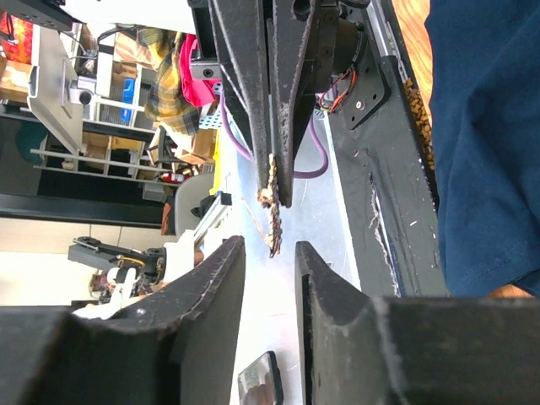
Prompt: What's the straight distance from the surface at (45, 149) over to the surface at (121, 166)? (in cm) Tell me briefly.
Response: The Euclidean distance from the surface at (45, 149) to the surface at (121, 166) measures 86.2 centimetres.

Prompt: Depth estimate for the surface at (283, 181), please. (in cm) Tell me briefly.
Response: The camera sees the surface at (283, 181) at a depth of 15.3 centimetres.

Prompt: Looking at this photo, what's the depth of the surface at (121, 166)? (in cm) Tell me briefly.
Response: The distance between the lens and the surface at (121, 166) is 455.8 centimetres.

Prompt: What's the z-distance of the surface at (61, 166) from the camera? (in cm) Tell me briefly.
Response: Looking through the camera, the surface at (61, 166) is about 448.2 centimetres away.

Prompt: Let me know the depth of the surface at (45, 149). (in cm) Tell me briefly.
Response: The surface at (45, 149) is at a depth of 436.5 centimetres.

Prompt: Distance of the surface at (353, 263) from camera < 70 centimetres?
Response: Yep.

